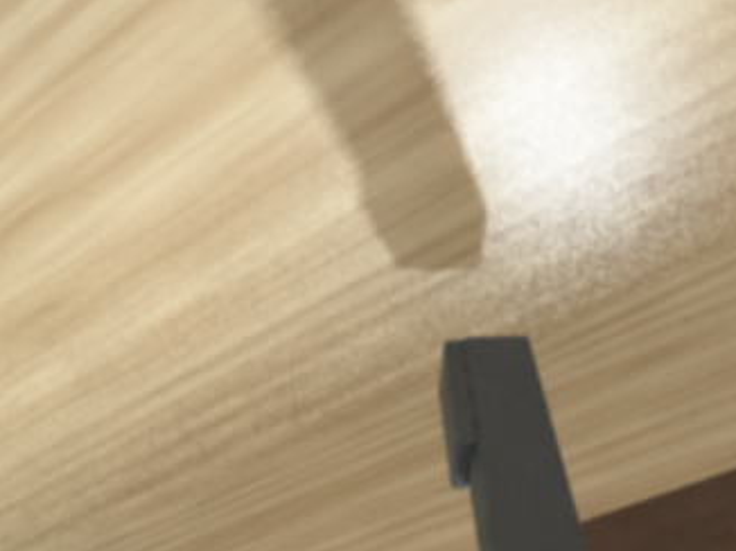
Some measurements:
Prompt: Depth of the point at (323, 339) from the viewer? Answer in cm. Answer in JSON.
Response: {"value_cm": 13.9}

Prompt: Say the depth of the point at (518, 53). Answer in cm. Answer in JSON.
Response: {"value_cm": 10.1}

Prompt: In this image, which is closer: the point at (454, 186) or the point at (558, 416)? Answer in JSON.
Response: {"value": "point at (454, 186)"}

